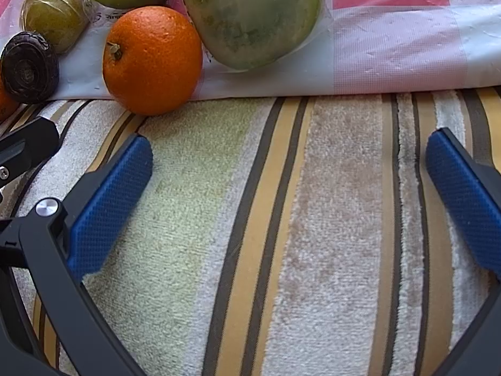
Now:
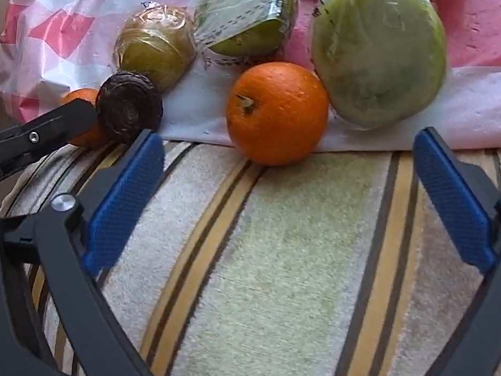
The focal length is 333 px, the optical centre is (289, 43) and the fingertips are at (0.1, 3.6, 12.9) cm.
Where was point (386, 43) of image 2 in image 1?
out of view
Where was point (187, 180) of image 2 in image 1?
[77, 137]
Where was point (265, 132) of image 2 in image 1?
[132, 78]
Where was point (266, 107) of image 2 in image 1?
[132, 52]
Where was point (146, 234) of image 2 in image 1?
[37, 191]
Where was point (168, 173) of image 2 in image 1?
[64, 134]
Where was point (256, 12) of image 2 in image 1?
out of view
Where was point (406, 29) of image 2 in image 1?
out of view
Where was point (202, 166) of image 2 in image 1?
[91, 122]
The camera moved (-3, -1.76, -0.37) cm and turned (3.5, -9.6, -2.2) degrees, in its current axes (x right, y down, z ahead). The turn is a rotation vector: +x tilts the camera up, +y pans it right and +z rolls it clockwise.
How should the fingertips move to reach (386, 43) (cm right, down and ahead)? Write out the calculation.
Same point in image 1: out of view, so can't triangulate
Depth by eye ≈ 12.7 cm
Right of the camera = (x - centre x) * depth / focal length = (386 - 289) * 12.7 / 333 = 3.7 cm
Down from the camera = (y - centre y) * depth / focal length = (43 - 43) * 12.7 / 333 = 0.0 cm
Offset = (right, down, depth) - fingertips = (3.7, 0.0, 12.7) - (0.1, 3.6, 12.9) = (3.6, -3.6, -0.2) cm
Would closing now pinch that exact spot? no
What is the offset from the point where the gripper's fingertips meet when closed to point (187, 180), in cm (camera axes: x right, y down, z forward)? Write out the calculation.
Same point in image 1: (77, 137)
Lens distortion: too large to triangulate
Depth by eye ≈ 14.0 cm
Right of the camera ≈ -4.8 cm
Down from the camera ≈ 6.3 cm
Offset = (right, down, depth) - fingertips = (-4.8, 6.3, 14.0) - (0.1, 3.6, 12.9) = (-4.9, 2.7, 1.1) cm
Would closing now pinch that exact spot? no
